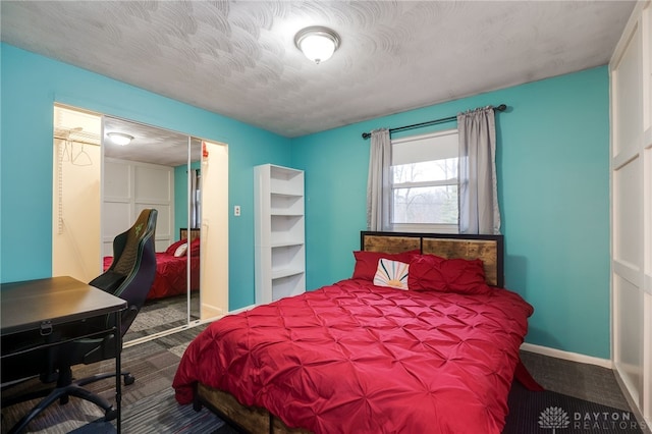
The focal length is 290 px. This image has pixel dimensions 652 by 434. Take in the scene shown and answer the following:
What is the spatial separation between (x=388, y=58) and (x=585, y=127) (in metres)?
1.74

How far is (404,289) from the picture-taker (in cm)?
266

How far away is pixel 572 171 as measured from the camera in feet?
8.16

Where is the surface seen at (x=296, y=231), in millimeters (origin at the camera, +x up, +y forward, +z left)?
(-220, 4363, 433)

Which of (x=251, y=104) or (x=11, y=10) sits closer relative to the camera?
(x=11, y=10)

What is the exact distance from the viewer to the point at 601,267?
2.38 m

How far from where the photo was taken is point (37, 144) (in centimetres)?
219

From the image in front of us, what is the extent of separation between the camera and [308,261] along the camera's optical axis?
4312mm

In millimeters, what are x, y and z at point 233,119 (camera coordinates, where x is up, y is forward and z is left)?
(1222, 3676, 1158)

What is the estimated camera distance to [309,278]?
4.29 m

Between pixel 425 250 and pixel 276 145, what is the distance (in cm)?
259

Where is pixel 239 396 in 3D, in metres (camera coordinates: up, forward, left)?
(-0.91, 1.48, 0.43)

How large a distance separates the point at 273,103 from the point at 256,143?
93 cm

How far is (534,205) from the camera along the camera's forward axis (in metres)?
2.65

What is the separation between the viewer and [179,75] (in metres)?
2.54

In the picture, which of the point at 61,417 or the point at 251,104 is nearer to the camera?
the point at 61,417

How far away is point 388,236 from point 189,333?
240 centimetres

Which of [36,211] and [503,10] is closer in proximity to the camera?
[503,10]

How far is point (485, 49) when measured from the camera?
2.16 metres

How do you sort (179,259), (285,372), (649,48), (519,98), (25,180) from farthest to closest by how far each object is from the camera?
(179,259) > (519,98) > (25,180) > (649,48) > (285,372)

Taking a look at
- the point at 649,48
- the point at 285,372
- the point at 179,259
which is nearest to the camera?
the point at 285,372

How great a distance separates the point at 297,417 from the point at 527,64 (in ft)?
9.62

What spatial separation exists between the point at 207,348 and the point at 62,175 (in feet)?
7.69
